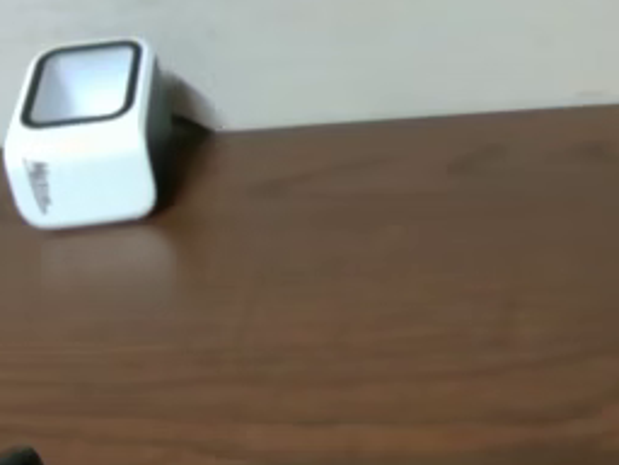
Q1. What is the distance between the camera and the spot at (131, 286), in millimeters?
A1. around 463 millimeters

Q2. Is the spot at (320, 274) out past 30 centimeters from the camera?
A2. yes

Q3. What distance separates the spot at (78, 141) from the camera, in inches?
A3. around 19.8 inches

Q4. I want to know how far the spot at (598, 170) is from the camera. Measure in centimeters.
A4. around 48.4 centimeters

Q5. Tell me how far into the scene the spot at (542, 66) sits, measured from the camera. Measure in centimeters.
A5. around 56.1 centimeters

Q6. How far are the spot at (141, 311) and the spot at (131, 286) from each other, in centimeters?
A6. around 2.8 centimeters

